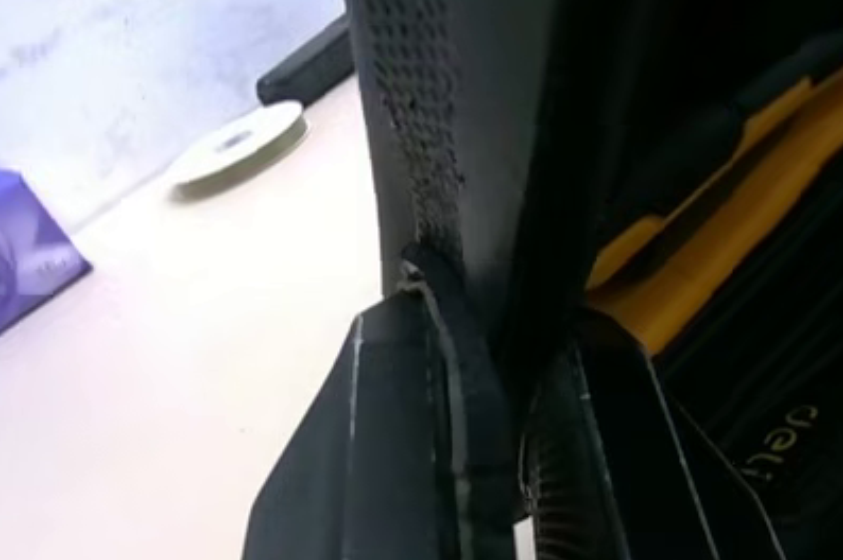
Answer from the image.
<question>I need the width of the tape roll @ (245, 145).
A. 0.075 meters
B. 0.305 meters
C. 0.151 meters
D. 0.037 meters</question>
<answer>D. 0.037 meters</answer>
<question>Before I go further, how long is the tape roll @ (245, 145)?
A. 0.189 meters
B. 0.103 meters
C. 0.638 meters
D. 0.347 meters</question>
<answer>B. 0.103 meters</answer>
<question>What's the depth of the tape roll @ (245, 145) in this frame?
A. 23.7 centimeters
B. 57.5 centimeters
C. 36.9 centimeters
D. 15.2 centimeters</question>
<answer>B. 57.5 centimeters</answer>
